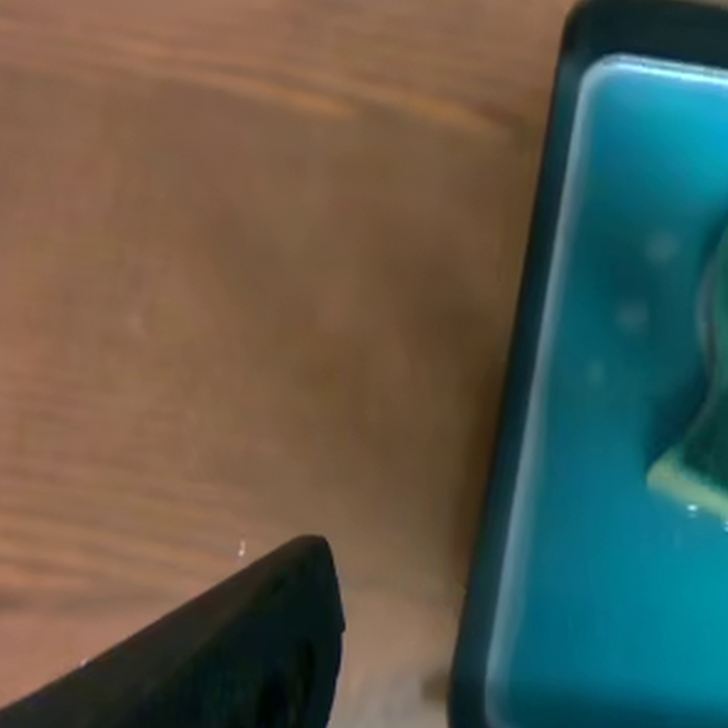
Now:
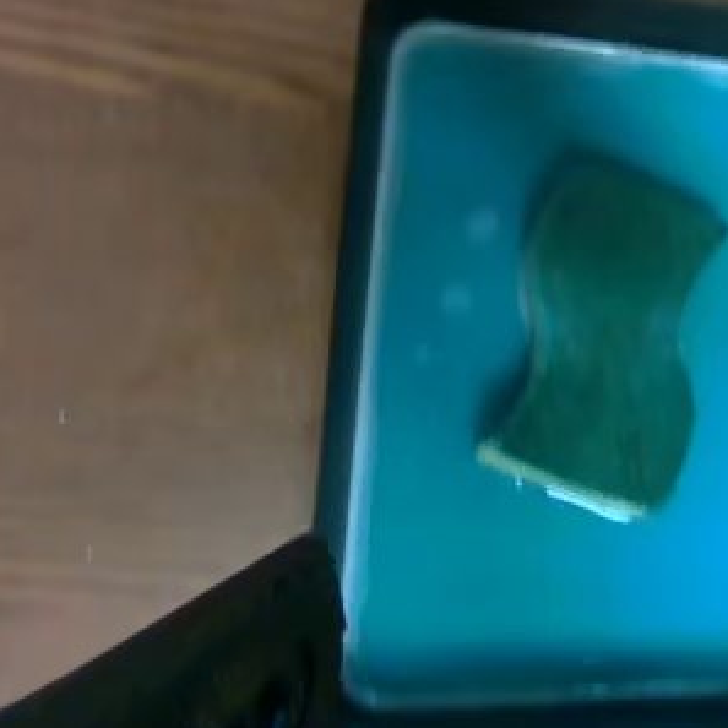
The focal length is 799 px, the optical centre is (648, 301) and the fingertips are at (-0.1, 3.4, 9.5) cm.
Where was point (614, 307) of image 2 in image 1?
out of view
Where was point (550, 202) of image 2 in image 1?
out of view
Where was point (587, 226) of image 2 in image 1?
out of view
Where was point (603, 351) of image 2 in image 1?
out of view
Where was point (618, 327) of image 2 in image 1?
out of view
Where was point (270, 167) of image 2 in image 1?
[457, 184]
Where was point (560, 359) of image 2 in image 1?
out of view
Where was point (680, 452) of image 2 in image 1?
out of view
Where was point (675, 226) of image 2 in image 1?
out of view
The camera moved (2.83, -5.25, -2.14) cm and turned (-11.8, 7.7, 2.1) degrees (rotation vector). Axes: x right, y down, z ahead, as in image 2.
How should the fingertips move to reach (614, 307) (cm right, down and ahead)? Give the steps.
Same point in image 1: out of view, so can't triangulate
Depth by eye: about 29.5 cm
Right of the camera = (x - centre x) * depth / focal length = (614 - 648) * 29.5 / 799 = -1.3 cm
Down from the camera = (y - centre y) * depth / focal length = (307 - 301) * 29.5 / 799 = 0.2 cm
From the fingertips = (right, down, depth) - fingertips = (-1.3, 0.2, 29.5) - (-0.1, 3.4, 9.5) = (-1.2, -3.2, 20.0) cm
Between the fingers? no
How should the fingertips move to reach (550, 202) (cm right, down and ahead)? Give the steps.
Same point in image 1: out of view, so can't triangulate
Depth by eye: about 31.0 cm
Right of the camera = (x - centre x) * depth / focal length = (550 - 648) * 31.0 / 799 = -3.8 cm
Down from the camera = (y - centre y) * depth / focal length = (202 - 301) * 31.0 / 799 = -3.8 cm
From the fingertips = (right, down, depth) - fingertips = (-3.8, -3.8, 31.0) - (-0.1, 3.4, 9.5) = (-3.7, -7.2, 21.5) cm
Between the fingers? no
